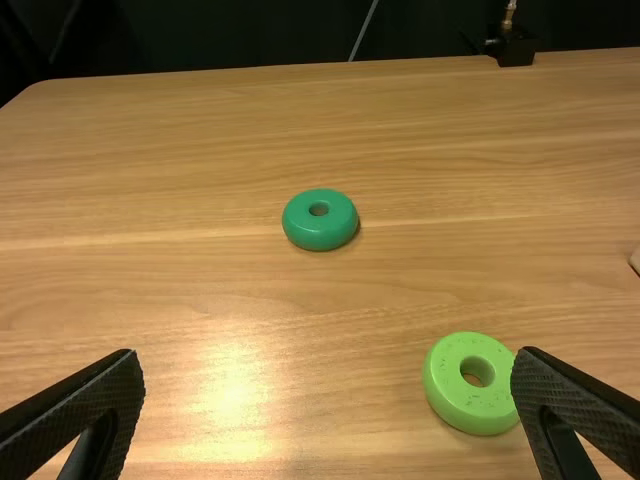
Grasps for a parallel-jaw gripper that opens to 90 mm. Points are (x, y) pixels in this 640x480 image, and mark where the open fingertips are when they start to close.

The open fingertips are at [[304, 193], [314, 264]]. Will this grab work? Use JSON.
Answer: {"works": true}

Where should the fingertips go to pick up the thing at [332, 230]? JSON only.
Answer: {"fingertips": [[270, 227], [370, 221]]}

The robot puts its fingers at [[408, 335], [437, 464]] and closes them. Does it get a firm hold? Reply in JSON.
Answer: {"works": false, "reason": "slips"}

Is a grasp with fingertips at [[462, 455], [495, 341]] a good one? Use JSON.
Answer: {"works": true}

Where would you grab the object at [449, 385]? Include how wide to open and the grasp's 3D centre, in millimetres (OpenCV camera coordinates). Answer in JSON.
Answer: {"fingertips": [[458, 457], [470, 329]], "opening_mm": 74, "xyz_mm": [76, 79, 208]}

